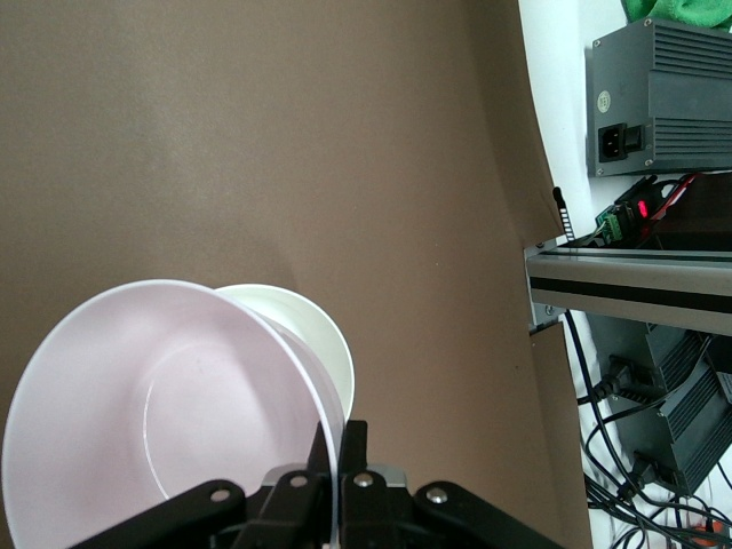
Query: distance camera the grey power box seen at x=657, y=69
No need to be exact.
Result: 35cm or so.
Query: Depth to pixel x=302, y=507, please. No need to be exact.
Result: I'd say 10cm.
Query: Camera distance of the aluminium rail seen at x=629, y=287? No need to be exact.
Result: 29cm or so.
Query: does the pale pink bowl seen at x=160, y=412 exceed 35cm in distance from the camera
True or false?
Result: false
